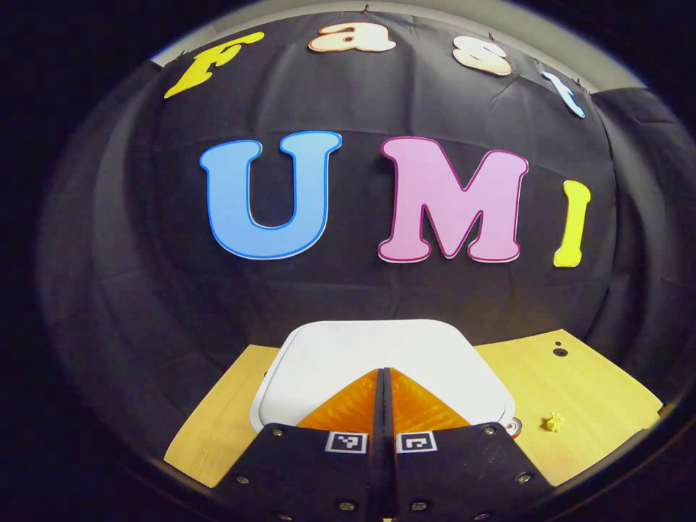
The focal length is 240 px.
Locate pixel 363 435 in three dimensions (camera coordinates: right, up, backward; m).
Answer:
(0.002, -0.072, -0.063)

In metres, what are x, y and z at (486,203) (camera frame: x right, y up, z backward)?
(0.312, 0.156, -0.450)

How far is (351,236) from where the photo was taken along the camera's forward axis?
50.3 centimetres

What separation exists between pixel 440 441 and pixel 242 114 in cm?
65.5

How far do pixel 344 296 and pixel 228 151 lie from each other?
492 millimetres

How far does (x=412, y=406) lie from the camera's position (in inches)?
3.53

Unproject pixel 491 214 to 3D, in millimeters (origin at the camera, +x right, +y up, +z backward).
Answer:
(330, 128, -457)

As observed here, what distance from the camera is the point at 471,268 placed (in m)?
0.509

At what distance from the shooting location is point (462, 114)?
0.391 meters

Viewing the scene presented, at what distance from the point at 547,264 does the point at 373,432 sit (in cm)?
69.2

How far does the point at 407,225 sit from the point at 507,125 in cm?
40.5

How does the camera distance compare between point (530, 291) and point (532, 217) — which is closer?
point (532, 217)

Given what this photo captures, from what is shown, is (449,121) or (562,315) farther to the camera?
(562,315)

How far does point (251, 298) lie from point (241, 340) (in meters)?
0.194

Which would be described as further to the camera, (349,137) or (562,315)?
(562,315)

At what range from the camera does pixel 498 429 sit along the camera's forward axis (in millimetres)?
50

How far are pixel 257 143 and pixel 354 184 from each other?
9.92 inches

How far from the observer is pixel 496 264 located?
49.9 cm

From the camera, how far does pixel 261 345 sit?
2.099 ft

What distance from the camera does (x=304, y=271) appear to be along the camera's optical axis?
0.537 m

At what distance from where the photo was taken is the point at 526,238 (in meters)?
0.467
